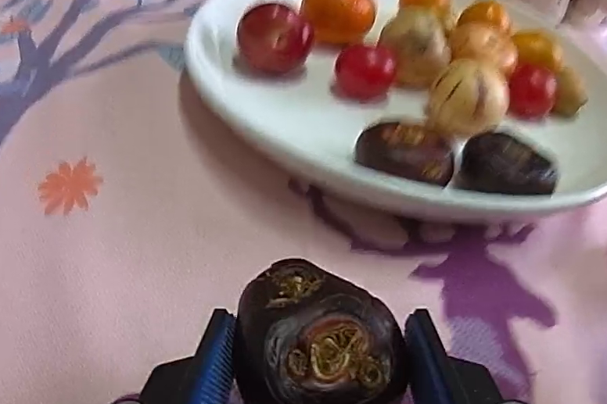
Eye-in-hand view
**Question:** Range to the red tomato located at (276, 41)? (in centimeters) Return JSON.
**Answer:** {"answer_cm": 23.5}

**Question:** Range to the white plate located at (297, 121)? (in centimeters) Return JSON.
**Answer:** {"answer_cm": 23.2}

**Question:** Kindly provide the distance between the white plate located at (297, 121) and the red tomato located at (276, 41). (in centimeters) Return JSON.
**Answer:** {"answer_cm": 4.4}

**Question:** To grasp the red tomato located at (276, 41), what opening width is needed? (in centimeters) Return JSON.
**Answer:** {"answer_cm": 4.0}

